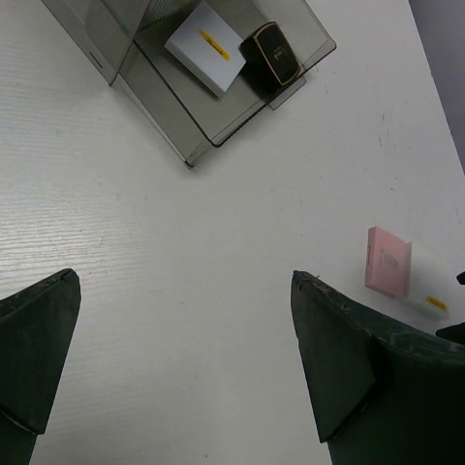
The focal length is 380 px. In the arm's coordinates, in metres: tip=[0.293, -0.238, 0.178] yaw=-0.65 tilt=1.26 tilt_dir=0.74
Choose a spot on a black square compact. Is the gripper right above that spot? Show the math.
Black square compact: at (274, 58)
Going straight down, the gripper lands at: (85, 319)
Gap right in the picture ≈ 0.160 m
Gap up in the picture ≈ 0.276 m
Picture right, in the arm's axes = (cos(yaw), sin(yaw)) = (cos(-0.65), sin(-0.65)) = (0.796, -0.605)
Picture up, in the arm's axes = (-sin(yaw), cos(yaw)) = (0.605, 0.796)
Move = gap right × picture right + gap up × picture up = 0.160 × (0.796, -0.605) + 0.276 × (0.605, 0.796) = (0.294, 0.123) m
Goal = tip + move = (0.293, -0.238) + (0.294, 0.123) = (0.587, -0.115) m
Distance to move = √(0.294² + 0.123²) = 0.319 m
Lined up (within 0.02 m)? 0.319 ≥ 0.02, so no
